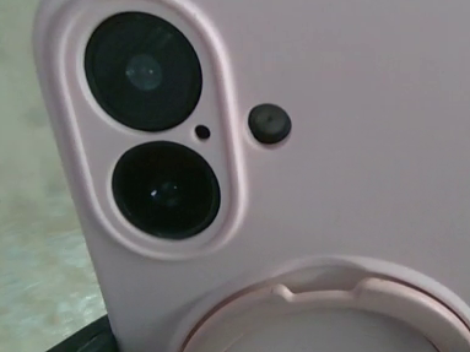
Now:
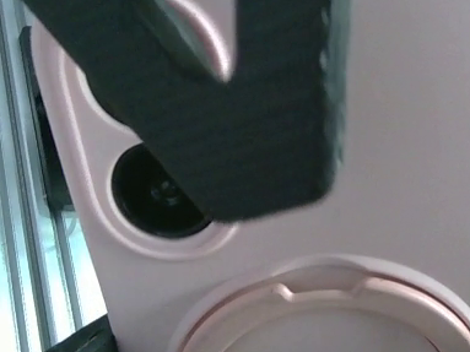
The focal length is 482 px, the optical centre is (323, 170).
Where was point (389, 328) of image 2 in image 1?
moved
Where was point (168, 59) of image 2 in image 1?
moved
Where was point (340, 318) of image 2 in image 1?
moved
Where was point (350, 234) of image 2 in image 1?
moved
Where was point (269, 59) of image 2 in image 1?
moved
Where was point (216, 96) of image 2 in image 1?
moved
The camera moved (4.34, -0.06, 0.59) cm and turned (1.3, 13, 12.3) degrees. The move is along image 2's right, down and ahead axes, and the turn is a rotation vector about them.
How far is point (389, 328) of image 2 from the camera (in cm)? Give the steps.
In image 1: it moved, so can't triangulate
Estimated depth ≈ 7.3 cm
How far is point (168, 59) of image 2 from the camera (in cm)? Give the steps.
In image 1: it moved, so can't triangulate
Estimated depth ≈ 4.6 cm
